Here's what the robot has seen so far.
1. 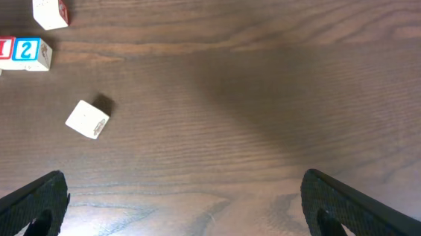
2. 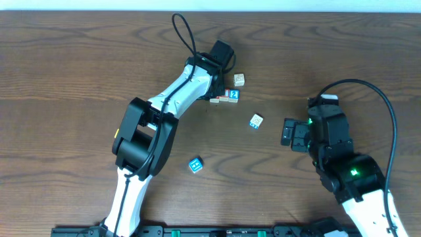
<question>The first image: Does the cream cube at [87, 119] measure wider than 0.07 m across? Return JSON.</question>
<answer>{"estimate": false}</answer>
